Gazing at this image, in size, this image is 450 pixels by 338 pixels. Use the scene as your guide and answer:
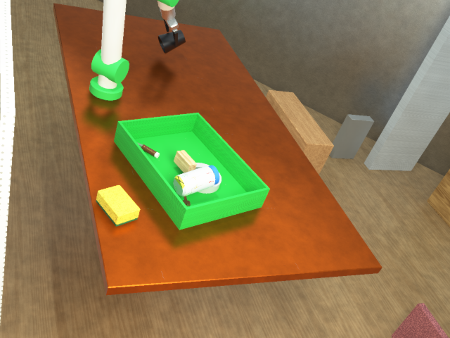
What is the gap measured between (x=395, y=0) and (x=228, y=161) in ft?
8.33

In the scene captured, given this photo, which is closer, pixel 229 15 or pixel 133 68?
pixel 133 68

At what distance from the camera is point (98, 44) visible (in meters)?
2.05

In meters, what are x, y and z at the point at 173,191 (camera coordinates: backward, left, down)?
(-1.350, 0.138, 0.059)

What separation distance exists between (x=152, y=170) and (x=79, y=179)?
4.482ft

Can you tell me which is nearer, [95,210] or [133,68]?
[95,210]

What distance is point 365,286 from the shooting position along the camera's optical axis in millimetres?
2673

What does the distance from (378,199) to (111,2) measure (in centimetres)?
241.9

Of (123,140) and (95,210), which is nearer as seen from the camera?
(95,210)

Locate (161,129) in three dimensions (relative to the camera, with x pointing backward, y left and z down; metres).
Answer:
(-1.650, 0.207, -0.127)

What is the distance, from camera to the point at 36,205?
2.42m

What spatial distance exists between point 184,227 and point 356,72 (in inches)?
113.97

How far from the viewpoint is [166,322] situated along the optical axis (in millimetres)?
2130

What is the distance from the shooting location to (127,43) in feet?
7.00

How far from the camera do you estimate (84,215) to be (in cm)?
246.9

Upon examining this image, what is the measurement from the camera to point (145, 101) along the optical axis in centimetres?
181.0

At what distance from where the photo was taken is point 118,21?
1.57 metres
